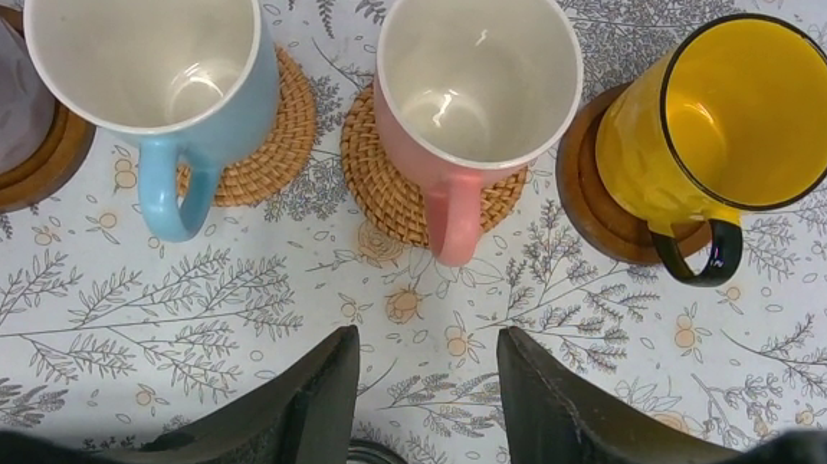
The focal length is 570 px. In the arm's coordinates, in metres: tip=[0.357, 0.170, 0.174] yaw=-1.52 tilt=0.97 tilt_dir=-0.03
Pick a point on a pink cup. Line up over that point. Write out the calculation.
Pink cup: at (478, 84)
Spot straight below the gripper: (397, 331)
Offset right in the picture ≈ 0.040 m
Offset up in the picture ≈ 0.130 m
Picture right, in the arm's axes = (cos(yaw), sin(yaw)) = (cos(-1.52), sin(-1.52)) = (0.051, -0.999)
Picture up, in the arm's axes = (-sin(yaw), cos(yaw)) = (0.999, 0.051)
Move = offset right × picture right + offset up × picture up = 0.040 × (0.051, -0.999) + 0.130 × (0.999, 0.051) = (0.132, -0.033) m
New position = tip + move = (0.357, 0.170) + (0.132, -0.033) = (0.489, 0.137) m
Distance to move = √(0.132² + (-0.033)²) = 0.136 m
Lined up before the move (within 0.02 m)? 0.136 ≥ 0.02, so no
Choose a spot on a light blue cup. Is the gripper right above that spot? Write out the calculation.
Light blue cup: at (148, 40)
Spot straight below the gripper: (397, 331)
Offset right in the picture ≈ -0.119 m
Offset up in the picture ≈ 0.135 m
Picture right, in the arm's axes = (cos(yaw), sin(yaw)) = (cos(-1.52), sin(-1.52)) = (0.051, -0.999)
Picture up, in the arm's axes = (-sin(yaw), cos(yaw)) = (0.999, 0.051)
Move = offset right × picture right + offset up × picture up = -0.119 × (0.051, -0.999) + 0.135 × (0.999, 0.051) = (0.129, 0.126) m
New position = tip + move = (0.357, 0.170) + (0.129, 0.126) = (0.486, 0.296) m
Distance to move = √(0.129² + 0.126²) = 0.180 m
Lined up (within 0.02 m)? 0.180 ≥ 0.02, so no
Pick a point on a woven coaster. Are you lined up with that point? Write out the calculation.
Woven coaster: at (258, 177)
Spot straight below the gripper: (397, 331)
Offset right in the picture ≈ -0.076 m
Offset up in the picture ≈ 0.083 m
Picture right, in the arm's axes = (cos(yaw), sin(yaw)) = (cos(-1.52), sin(-1.52)) = (0.051, -0.999)
Picture up, in the arm's axes = (-sin(yaw), cos(yaw)) = (0.999, 0.051)
Move = offset right × picture right + offset up × picture up = -0.076 × (0.051, -0.999) + 0.083 × (0.999, 0.051) = (0.079, 0.080) m
New position = tip + move = (0.357, 0.170) + (0.079, 0.080) = (0.436, 0.250) m
Distance to move = √(0.079² + 0.080²) = 0.112 m
Lined up (within 0.02 m)? 0.112 ≥ 0.02, so no
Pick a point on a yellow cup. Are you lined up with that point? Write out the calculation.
Yellow cup: at (728, 131)
Spot straight below the gripper: (397, 331)
Offset right in the picture ≈ 0.186 m
Offset up in the picture ≈ 0.114 m
Picture right, in the arm's axes = (cos(yaw), sin(yaw)) = (cos(-1.52), sin(-1.52)) = (0.051, -0.999)
Picture up, in the arm's axes = (-sin(yaw), cos(yaw)) = (0.999, 0.051)
Move = offset right × picture right + offset up × picture up = 0.186 × (0.051, -0.999) + 0.114 × (0.999, 0.051) = (0.123, -0.180) m
New position = tip + move = (0.357, 0.170) + (0.123, -0.180) = (0.480, -0.010) m
Distance to move = √(0.123² + (-0.180)²) = 0.218 m
Lined up (within 0.02 m)? 0.218 ≥ 0.02, so no
